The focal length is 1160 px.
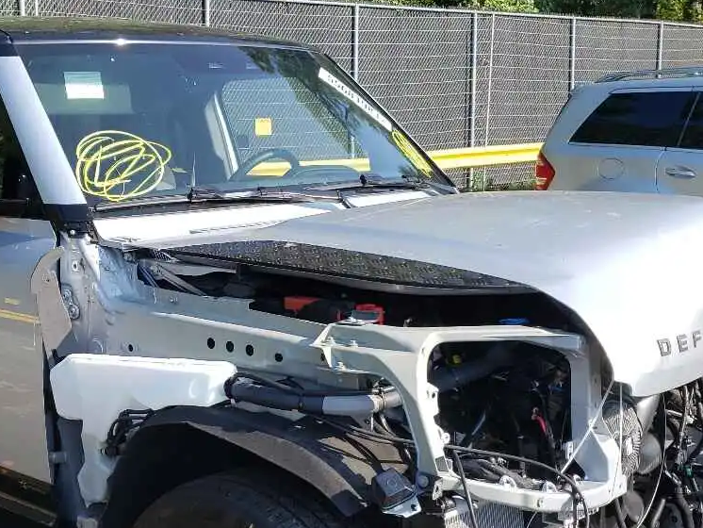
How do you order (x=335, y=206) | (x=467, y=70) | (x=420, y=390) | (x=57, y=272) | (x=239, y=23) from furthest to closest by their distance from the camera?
(x=467, y=70), (x=239, y=23), (x=335, y=206), (x=57, y=272), (x=420, y=390)

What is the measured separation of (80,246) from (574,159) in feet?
22.7

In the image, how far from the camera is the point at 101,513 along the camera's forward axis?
3.22m

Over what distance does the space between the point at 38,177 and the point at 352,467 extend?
1442 millimetres

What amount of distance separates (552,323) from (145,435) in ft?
3.45

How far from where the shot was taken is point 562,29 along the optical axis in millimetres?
18566

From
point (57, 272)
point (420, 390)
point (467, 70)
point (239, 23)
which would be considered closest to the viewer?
point (420, 390)

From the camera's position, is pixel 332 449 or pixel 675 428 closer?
pixel 332 449

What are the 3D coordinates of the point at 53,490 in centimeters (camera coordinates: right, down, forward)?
(-89, 68, 336)

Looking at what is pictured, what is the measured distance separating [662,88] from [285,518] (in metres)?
7.44

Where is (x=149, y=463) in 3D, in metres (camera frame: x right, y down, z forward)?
(-0.53, 0.52, 2.97)

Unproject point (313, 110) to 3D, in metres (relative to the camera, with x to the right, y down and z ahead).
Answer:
(-0.15, -0.57, 4.42)

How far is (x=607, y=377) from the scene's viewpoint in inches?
111

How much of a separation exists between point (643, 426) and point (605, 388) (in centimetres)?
33

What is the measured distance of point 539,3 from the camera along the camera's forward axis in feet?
85.7

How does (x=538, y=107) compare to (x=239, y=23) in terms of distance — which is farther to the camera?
(x=538, y=107)

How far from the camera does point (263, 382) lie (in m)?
2.83

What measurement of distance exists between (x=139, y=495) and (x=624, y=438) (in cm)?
125

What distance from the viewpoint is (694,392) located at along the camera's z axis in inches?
138

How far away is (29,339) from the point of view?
3.34 metres

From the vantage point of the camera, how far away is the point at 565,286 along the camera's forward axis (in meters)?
2.77

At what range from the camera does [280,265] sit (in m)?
2.88

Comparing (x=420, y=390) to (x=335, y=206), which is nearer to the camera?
(x=420, y=390)
